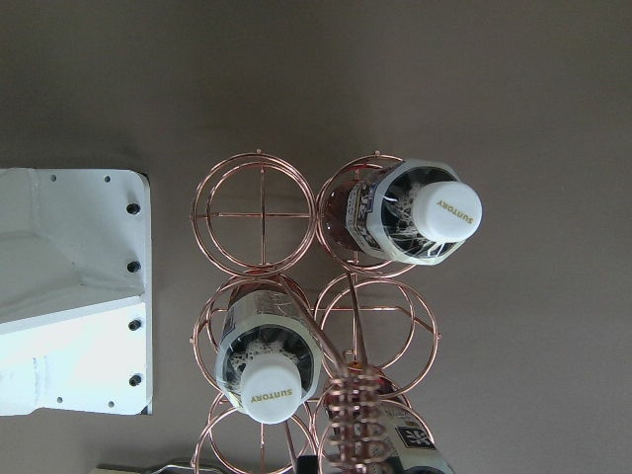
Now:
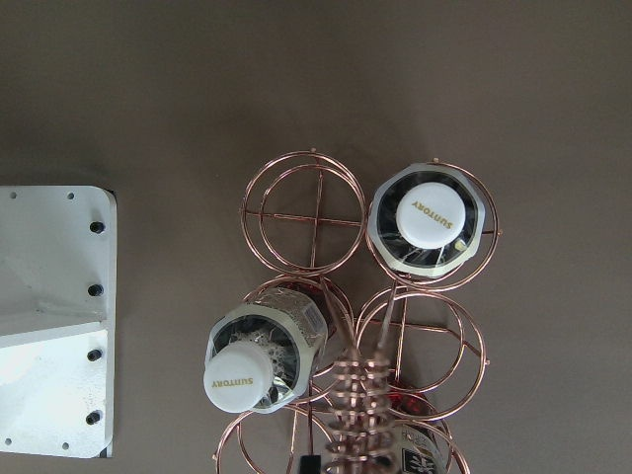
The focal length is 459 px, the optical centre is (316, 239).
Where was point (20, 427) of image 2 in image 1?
[69, 387]
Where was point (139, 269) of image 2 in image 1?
[172, 246]
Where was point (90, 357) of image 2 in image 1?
[131, 327]
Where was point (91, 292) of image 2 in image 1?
[130, 269]
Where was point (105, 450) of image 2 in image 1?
[146, 408]
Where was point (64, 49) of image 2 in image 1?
[94, 36]
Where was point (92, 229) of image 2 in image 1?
[128, 210]
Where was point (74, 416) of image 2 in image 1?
[118, 378]
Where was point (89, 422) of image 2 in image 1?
[132, 383]
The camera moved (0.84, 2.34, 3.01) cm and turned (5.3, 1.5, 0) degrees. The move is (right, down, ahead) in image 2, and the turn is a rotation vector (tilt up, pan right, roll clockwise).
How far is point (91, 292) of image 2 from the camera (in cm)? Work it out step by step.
Match in image 1: (130, 269)
Lens distortion: small
Corrected for the turn = (130, 269) rotated by (-5.3, -1.5, 0) degrees = (114, 313)
Disparity in x = 114 − 91 = 23 px
Pixels from centre = 114 − 316 = -202 px
Depth = (focal length × move right − pixels from centre × move ahead) ÷ disparity = (459 × 0.84 − (-202) × 3.01) ÷ 23 = (385.56 − (-608.02)) ÷ 23 = 993.58 ÷ 23 = 43.2 cm
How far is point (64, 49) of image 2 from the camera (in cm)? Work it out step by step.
Match in image 1: (94, 36)
Lens distortion: small
Corrected for the turn = (94, 36) rotated by (-5.3, -1.5, 0) degrees = (87, 83)
Disparity in y = 83 − 49 = 34 px
Pixels from centre = 83 − 239 = -156 px
Depth = (focal length × move down − pixels from centre × move ahead) ÷ disparity = (459 × 2.34 − (-156) × 3.01) ÷ 34 = (1074.06 − (-469.56)) ÷ 34 = 1543.62 ÷ 34 = 45.4 cm
